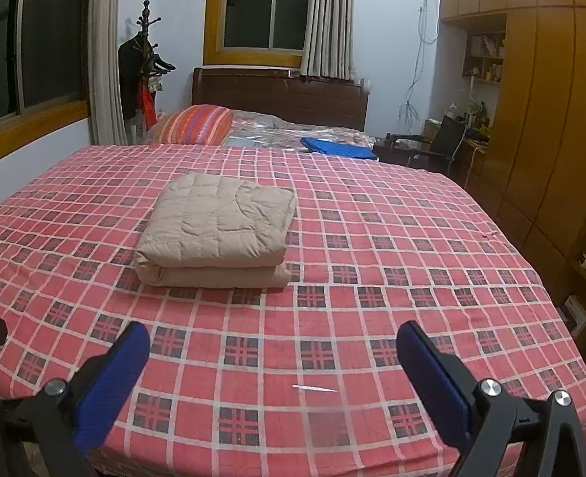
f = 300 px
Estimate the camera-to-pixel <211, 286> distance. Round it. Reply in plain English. Along the camera's viewing axis, pixel <211, 286> is 42 cm out.
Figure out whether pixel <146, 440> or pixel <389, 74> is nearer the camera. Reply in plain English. Between pixel <389, 74> and pixel <146, 440>, the lens is nearest to pixel <146, 440>.
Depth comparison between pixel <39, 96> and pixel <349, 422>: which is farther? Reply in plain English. Comparing pixel <39, 96> with pixel <349, 422>, the object at greater depth is pixel <39, 96>.
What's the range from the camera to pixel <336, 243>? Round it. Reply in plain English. Looking through the camera, pixel <336, 243> is about 56 cm away.
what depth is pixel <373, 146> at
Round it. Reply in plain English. The z-distance from the camera to pixel <373, 146> is 253 cm.
